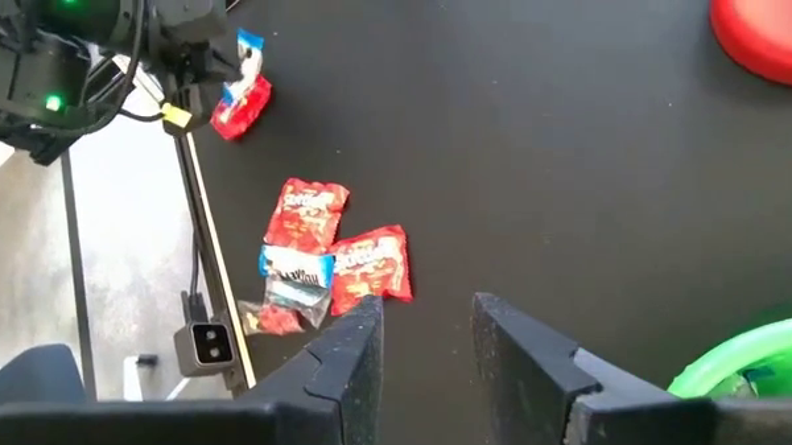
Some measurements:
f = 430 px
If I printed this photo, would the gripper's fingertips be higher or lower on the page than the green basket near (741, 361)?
higher

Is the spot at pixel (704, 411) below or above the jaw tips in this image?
below

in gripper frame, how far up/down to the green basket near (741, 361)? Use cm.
down: 4.9

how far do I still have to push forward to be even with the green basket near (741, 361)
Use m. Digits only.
0.046

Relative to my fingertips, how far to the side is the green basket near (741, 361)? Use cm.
right: 12.8

